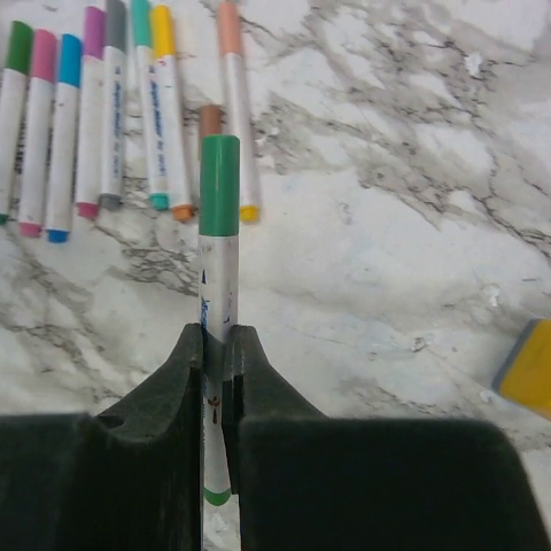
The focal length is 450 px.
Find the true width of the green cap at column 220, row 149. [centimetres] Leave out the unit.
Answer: 1.1
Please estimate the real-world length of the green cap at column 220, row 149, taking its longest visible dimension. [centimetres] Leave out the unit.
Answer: 3.0
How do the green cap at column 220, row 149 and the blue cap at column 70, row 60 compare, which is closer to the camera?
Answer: green cap
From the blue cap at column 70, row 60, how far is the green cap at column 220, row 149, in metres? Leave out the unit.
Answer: 0.184
